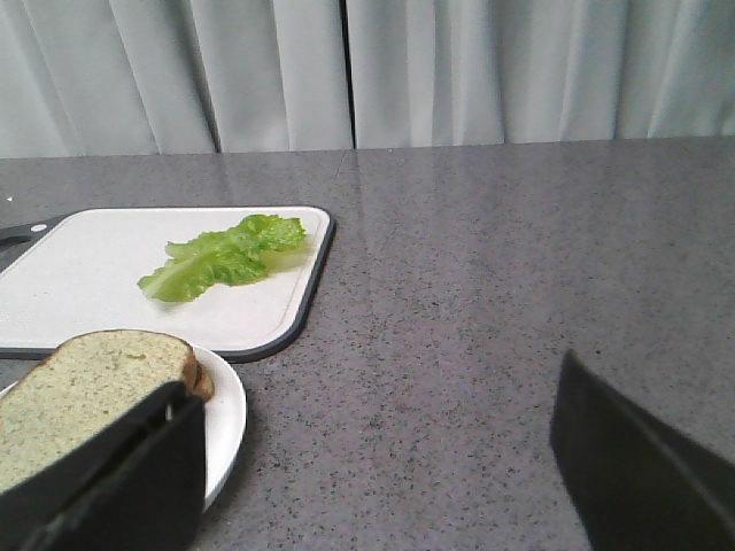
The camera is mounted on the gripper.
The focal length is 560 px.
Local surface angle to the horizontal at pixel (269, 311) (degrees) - 3 degrees
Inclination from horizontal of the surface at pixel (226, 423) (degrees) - 26 degrees
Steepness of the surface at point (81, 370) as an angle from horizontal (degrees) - 1 degree
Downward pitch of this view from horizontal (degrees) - 33 degrees
